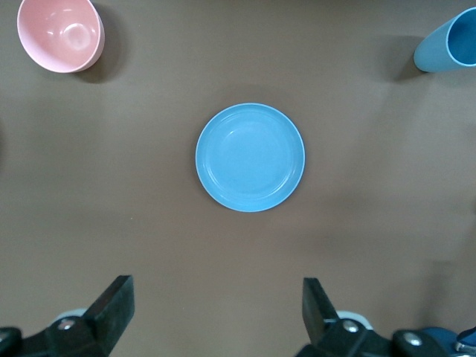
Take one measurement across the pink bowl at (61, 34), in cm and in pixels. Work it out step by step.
Real size ≈ 14.0 cm
Edge pixels: (18, 36), (103, 36)
Size in pixels = 103 - 18 = 85 px
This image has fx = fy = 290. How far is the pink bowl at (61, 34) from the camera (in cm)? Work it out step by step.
Distance from the camera = focal length × real size / size in pixels = 290 × 14.0 / 85 = 47.8 cm
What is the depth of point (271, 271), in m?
0.582
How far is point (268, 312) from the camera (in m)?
0.598
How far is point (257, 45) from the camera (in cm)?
51.0
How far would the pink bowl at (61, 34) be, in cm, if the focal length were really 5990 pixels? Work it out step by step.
Distance from the camera = focal length × real size / size in pixels = 5990 × 14.0 / 85 = 986.6 cm
